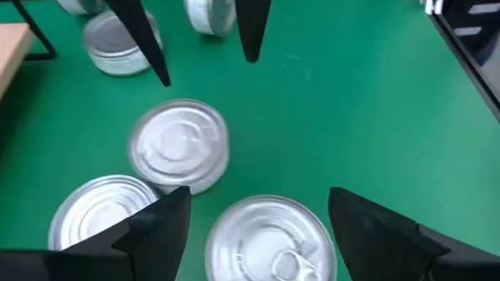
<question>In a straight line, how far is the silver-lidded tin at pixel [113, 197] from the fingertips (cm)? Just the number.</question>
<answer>13.9</answer>
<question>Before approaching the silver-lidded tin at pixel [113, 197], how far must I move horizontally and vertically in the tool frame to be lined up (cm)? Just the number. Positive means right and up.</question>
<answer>[-10.0, -4.6]</answer>
